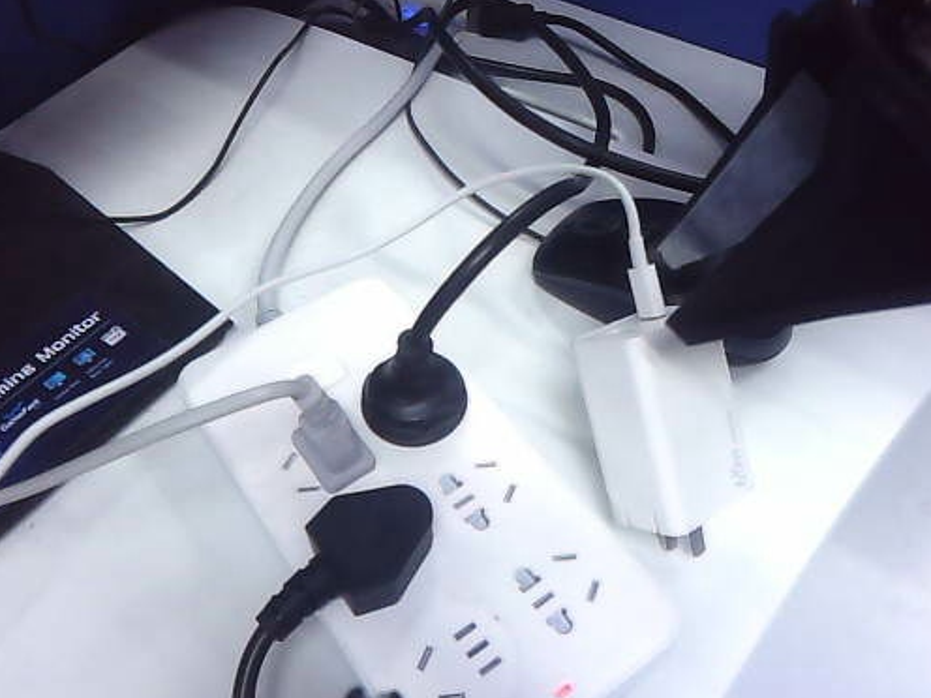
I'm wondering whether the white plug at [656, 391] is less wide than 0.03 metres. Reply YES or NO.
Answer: NO
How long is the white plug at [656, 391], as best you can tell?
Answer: 0.086 metres
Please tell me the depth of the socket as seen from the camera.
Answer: 0.260 metres
